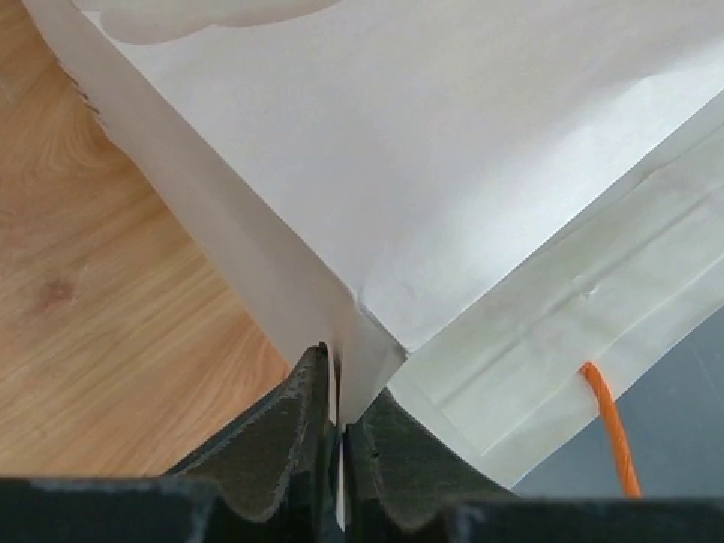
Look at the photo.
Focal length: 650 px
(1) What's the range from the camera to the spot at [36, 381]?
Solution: 32.5cm
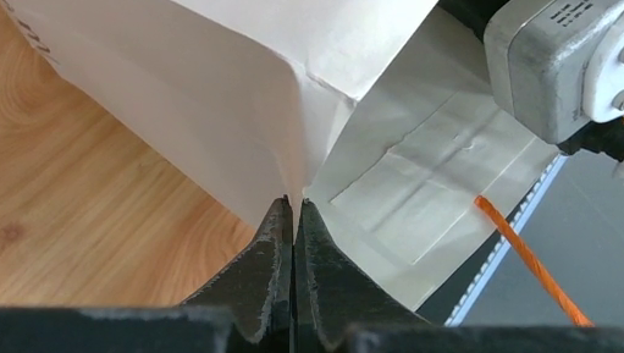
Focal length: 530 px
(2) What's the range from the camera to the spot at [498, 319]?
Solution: 43.0cm
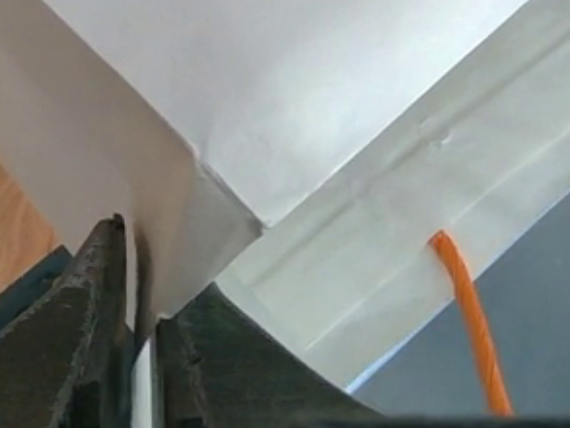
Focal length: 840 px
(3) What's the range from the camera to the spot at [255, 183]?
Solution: 9.8cm
